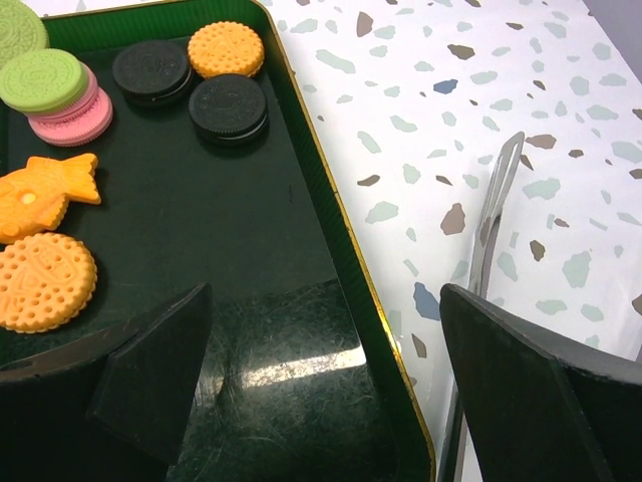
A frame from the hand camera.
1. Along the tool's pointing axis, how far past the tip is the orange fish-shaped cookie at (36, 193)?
Something like 6.3 cm.
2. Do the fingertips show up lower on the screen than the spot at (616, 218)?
Yes.
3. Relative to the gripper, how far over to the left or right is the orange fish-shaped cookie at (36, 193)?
Probably 14.5 cm left.
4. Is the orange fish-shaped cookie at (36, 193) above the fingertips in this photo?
Yes.
